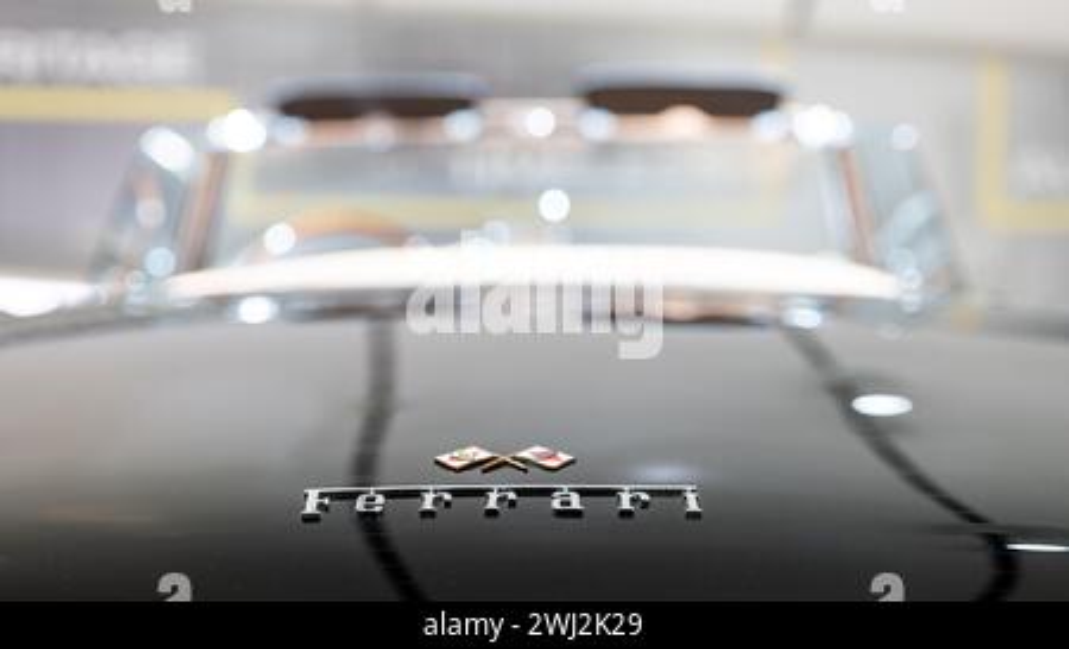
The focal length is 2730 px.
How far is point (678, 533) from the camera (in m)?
2.81
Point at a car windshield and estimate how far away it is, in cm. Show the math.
Pixel: (528, 196)
Opposite edges: (219, 205), (832, 191)
Apparent size = sqrt((832 - 219)^2 + (205 - 191)^2) = 613 px
True size ≈ 104.0 cm
Distance = focal length * true size / apparent size = 2730 * 104.0 / 613 = 463.2 cm
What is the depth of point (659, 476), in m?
2.90
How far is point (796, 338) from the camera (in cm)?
333.4
